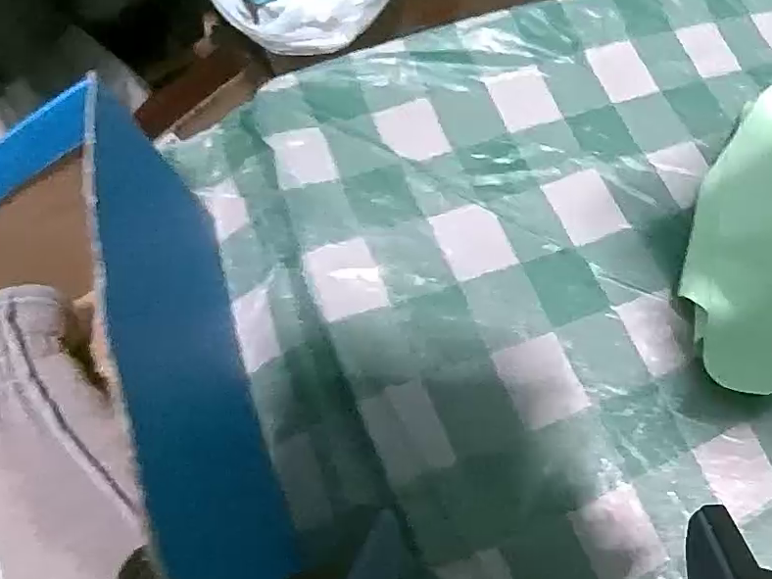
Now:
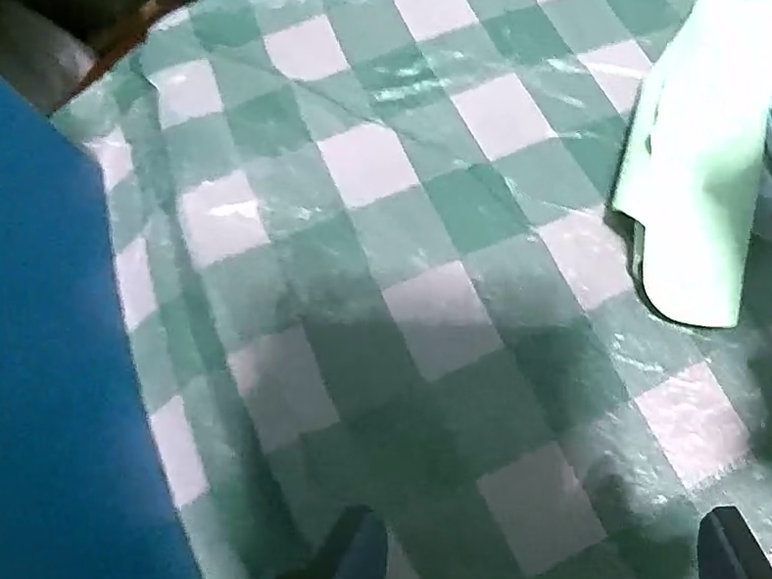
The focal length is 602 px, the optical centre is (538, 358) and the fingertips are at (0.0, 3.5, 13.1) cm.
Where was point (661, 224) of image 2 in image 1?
[717, 307]
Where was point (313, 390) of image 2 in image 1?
[433, 435]
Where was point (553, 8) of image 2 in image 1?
[625, 109]
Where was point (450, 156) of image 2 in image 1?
[542, 240]
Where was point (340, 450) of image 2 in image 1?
[457, 486]
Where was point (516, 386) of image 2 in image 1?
[600, 438]
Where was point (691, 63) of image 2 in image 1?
[741, 168]
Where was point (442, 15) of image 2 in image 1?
[531, 109]
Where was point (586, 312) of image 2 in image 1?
[655, 379]
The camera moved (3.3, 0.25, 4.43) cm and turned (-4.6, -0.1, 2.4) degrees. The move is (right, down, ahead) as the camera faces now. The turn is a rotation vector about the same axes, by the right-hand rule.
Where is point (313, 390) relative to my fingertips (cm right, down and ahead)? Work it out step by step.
Match in image 1: (433, 435)
Lens distortion: too large to triangulate
Depth by eye ~ 18.2 cm
Right of the camera ~ -7.2 cm
Down from the camera ~ 1.0 cm
Offset = (right, down, depth) - fingertips = (-7.2, 1.0, 18.2) - (0.0, 3.5, 13.1) = (-7.2, -2.5, 5.1) cm
If I closed now, would that point be between the fingertips? no
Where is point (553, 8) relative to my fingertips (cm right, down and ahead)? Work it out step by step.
Match in image 1: (625, 109)
Lens distortion: too large to triangulate
Depth by eye ~ 23.7 cm
Right of the camera ~ 0.6 cm
Down from the camera ~ -15.7 cm
Offset = (right, down, depth) - fingertips = (0.6, -15.7, 23.7) - (0.0, 3.5, 13.1) = (0.6, -19.2, 10.6) cm
If I closed now, would that point be between the fingertips? no
